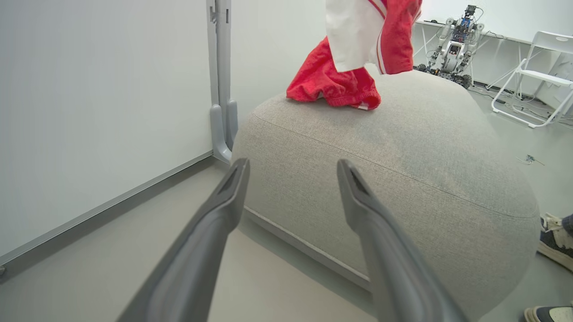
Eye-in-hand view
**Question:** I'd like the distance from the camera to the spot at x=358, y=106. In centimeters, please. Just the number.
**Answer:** 44.6

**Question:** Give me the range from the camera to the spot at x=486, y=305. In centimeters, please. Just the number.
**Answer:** 32.6

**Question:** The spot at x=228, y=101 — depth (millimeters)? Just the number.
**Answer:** 731

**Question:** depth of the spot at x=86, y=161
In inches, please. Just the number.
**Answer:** 17.3

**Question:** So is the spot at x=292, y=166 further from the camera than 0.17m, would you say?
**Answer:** yes

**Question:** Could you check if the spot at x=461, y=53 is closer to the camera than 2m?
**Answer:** no

